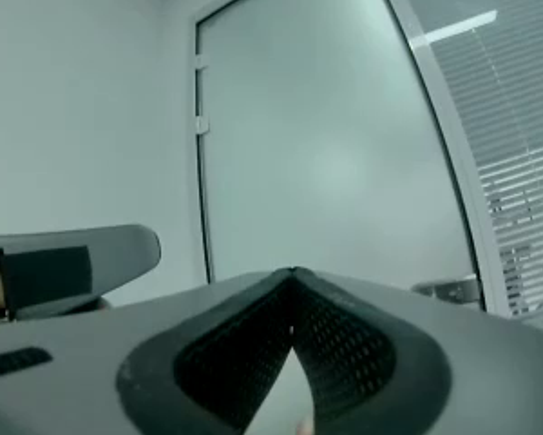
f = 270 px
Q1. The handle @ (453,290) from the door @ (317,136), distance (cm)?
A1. about 59.4 cm

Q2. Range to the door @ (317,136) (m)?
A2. about 0.836 m

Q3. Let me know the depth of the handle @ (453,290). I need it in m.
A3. about 0.652 m

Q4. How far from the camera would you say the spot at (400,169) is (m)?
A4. about 0.711 m

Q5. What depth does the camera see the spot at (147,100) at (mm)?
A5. about 1198 mm

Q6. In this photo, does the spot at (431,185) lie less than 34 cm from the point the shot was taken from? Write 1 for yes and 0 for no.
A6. 0

